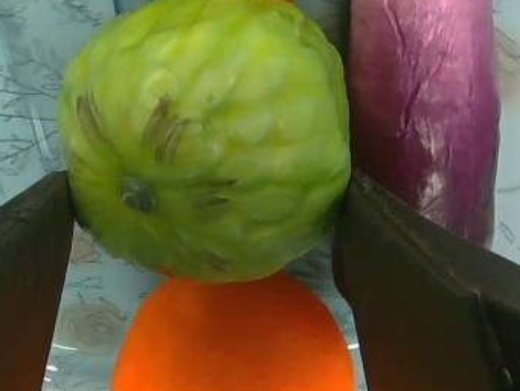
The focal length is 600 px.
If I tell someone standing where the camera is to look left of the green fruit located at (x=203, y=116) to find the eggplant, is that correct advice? No
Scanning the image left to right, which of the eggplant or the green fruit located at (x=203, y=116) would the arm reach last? The eggplant
